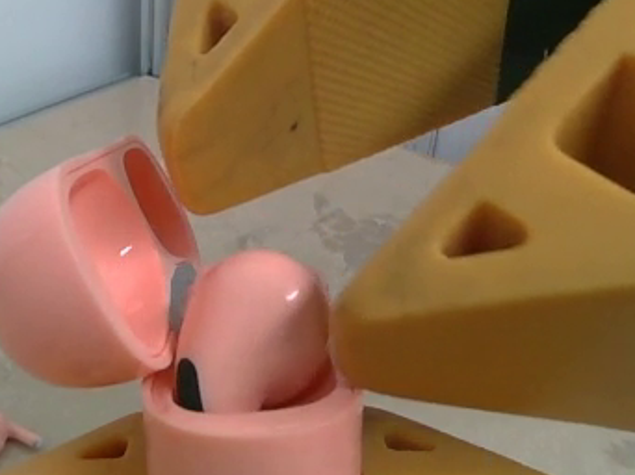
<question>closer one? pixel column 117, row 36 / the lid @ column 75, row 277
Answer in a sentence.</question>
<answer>Depth-wise, of pixel column 117, row 36 and the lid @ column 75, row 277, the nearer is the lid @ column 75, row 277.</answer>
